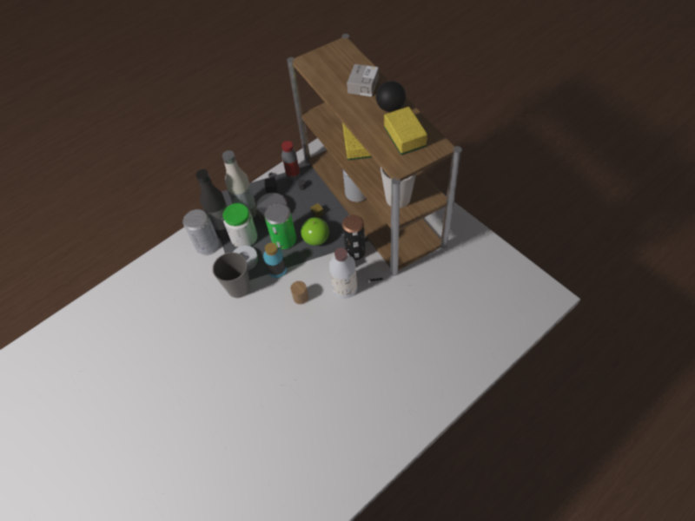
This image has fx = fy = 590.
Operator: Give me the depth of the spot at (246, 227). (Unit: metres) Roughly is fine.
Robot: 1.5
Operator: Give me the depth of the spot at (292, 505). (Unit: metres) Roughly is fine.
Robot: 1.2
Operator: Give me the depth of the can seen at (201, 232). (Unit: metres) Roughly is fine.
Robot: 1.5
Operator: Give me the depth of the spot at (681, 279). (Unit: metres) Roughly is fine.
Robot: 2.2
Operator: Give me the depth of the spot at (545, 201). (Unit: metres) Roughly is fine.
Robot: 2.4
